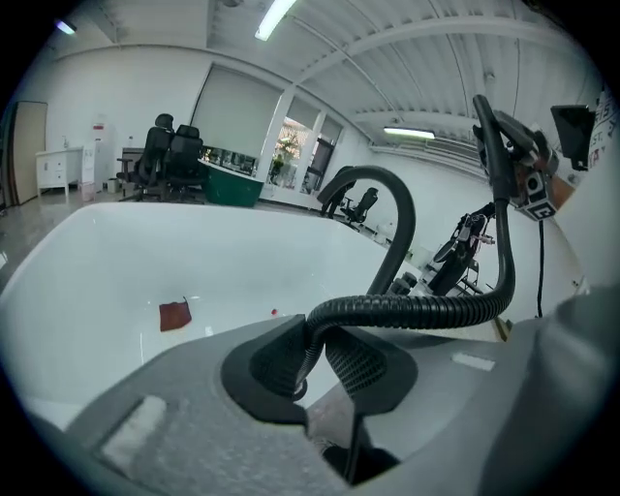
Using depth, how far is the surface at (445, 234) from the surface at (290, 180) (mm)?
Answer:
4040mm
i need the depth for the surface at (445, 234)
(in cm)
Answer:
279.6cm
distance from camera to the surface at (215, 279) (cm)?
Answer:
66.7cm
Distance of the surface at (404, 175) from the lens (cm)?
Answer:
342.6cm
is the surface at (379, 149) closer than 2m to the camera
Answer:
No
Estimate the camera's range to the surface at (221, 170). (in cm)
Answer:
192.7cm
